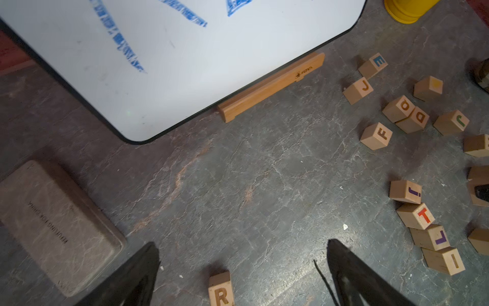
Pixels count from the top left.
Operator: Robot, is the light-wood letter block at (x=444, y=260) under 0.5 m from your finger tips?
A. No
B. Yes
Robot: B
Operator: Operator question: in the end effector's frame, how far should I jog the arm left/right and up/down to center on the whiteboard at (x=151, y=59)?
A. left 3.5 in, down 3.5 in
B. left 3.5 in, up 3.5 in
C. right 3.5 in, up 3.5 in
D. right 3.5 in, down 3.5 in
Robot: B
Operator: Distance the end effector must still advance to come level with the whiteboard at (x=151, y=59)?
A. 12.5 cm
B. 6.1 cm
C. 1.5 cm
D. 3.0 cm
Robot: A
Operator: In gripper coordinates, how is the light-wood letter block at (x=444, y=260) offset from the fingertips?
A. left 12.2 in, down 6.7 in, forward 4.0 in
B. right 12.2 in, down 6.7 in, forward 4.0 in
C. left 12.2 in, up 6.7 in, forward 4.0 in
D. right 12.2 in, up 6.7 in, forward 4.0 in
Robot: B
